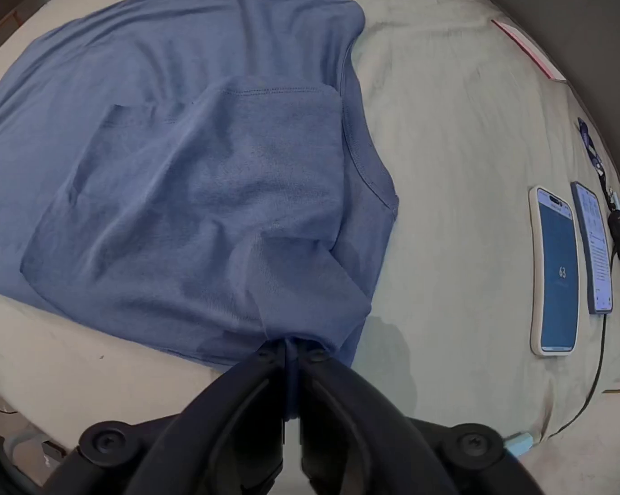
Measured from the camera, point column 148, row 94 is 16.5 cm away.
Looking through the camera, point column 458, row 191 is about 17.0 cm away.
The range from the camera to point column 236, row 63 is 17.9 cm.
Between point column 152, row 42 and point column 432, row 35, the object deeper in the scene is point column 432, row 35.
